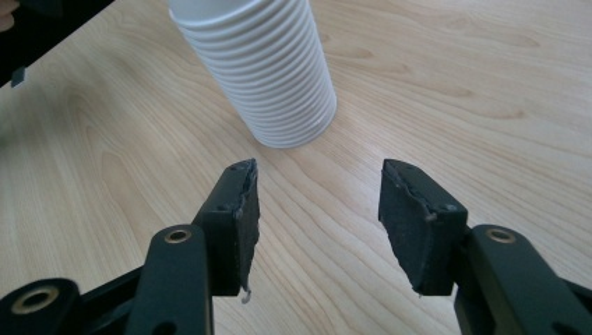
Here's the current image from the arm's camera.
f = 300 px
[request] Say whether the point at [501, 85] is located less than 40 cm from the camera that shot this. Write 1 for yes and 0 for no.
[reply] 1
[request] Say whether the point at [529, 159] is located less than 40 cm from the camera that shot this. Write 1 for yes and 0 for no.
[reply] 1
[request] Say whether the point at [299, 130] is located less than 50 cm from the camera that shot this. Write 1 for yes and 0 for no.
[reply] 1
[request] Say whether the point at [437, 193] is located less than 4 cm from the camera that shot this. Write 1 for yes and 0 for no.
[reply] 0
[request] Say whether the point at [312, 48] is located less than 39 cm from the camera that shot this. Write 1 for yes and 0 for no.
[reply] 1
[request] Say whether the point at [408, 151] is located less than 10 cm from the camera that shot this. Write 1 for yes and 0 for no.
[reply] 0
